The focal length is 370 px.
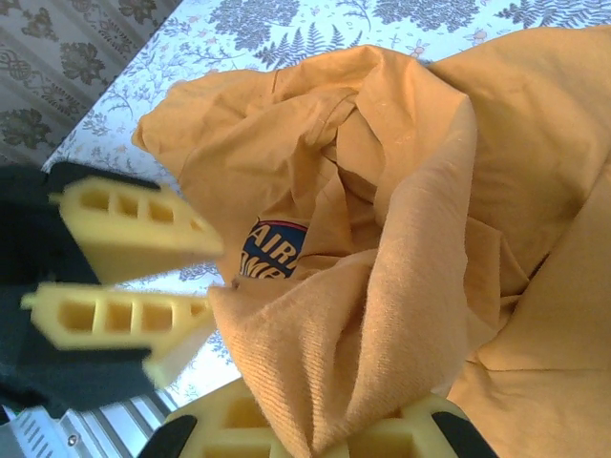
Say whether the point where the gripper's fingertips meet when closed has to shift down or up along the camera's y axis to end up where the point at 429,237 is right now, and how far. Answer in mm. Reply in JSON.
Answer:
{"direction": "up", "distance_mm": 33}

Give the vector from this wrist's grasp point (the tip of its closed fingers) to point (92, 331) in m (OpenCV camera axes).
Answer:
(-0.072, -0.002, 0.028)

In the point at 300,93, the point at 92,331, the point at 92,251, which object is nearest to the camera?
the point at 92,331

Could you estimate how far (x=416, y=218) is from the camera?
0.117m

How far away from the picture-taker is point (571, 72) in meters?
0.296

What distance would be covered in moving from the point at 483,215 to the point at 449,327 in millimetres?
236

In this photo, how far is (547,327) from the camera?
0.831ft

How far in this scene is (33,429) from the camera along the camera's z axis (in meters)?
0.390

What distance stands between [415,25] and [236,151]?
9.67 inches

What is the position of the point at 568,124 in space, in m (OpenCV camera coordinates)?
(0.200, -0.080, 0.283)

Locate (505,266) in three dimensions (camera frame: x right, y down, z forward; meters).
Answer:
(0.148, 0.029, 0.279)

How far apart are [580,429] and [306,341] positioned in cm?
23.3

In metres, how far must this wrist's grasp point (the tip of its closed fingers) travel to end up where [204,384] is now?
0.288

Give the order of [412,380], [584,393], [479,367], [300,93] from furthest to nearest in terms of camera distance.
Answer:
[300,93] > [479,367] > [584,393] > [412,380]

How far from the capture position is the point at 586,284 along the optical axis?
25.4 centimetres

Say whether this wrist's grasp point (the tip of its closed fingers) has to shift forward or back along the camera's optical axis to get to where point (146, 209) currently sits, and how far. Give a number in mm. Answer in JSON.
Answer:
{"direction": "forward", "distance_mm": 55}

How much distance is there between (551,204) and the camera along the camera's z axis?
28.8 centimetres

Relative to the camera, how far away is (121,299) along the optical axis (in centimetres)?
12.1

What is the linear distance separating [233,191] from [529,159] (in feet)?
0.928

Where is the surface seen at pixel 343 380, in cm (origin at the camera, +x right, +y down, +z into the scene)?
(0.7, 3.1, 7.5)

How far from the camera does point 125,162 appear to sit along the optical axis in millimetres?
501

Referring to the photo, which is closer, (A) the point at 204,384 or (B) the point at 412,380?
(B) the point at 412,380

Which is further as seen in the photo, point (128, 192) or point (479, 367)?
point (479, 367)

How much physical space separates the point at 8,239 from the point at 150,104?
0.453 metres

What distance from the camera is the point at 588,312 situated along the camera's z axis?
0.815 ft

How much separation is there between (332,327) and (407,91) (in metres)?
0.298
